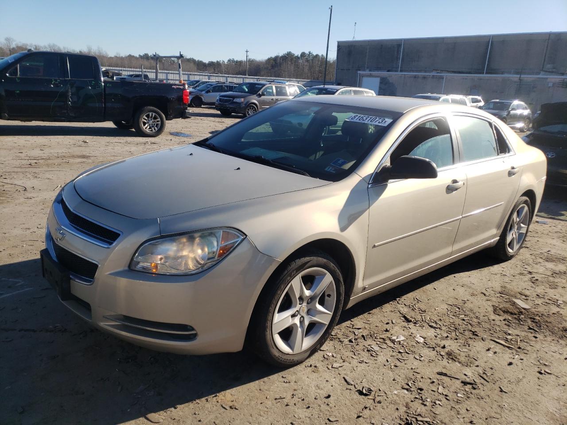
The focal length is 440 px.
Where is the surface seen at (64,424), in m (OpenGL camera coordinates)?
(-1.11, -1.08, -2.24)

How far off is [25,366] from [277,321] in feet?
5.06

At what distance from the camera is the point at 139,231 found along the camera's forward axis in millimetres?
2328

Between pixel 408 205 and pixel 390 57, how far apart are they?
56422 millimetres

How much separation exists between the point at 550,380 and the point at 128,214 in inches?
114

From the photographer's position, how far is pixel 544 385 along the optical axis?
2.87m

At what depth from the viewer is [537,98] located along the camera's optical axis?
1437 inches

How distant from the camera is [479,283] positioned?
171 inches

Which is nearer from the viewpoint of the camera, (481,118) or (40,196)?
(481,118)

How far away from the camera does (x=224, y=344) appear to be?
8.11 feet

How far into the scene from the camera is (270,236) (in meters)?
2.48

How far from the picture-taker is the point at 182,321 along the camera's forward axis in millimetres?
2322

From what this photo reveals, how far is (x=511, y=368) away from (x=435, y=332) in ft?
1.88

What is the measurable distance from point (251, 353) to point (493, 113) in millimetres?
22712

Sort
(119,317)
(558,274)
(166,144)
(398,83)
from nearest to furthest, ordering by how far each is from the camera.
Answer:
(119,317) → (558,274) → (166,144) → (398,83)

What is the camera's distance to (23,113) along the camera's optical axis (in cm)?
1046

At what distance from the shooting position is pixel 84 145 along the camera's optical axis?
10.2 m

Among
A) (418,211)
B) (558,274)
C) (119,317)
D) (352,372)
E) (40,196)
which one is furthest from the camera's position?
(40,196)

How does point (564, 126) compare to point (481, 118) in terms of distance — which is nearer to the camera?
point (481, 118)

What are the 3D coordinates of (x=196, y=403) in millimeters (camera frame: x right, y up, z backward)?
(-488, -1074, -2484)

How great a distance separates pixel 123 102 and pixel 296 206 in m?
10.3

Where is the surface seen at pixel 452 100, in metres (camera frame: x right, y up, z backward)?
(7.51, 4.95, -19.55)

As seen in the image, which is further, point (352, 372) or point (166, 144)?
point (166, 144)
